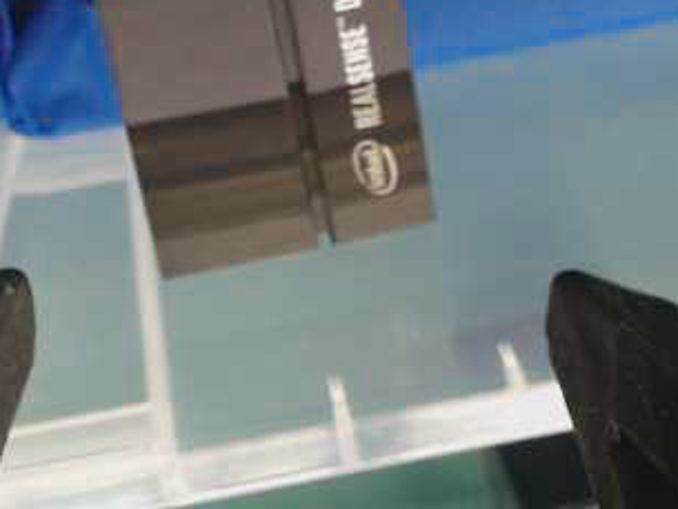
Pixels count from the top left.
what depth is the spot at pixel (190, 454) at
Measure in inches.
~9.4 in

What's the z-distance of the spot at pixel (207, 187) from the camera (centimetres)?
~26.6 cm

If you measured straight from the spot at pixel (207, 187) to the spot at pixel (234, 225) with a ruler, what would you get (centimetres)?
~0.9 cm

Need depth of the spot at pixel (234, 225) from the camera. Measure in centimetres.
~27.0 cm

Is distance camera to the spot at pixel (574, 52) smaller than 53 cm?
yes

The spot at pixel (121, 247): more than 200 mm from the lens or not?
yes

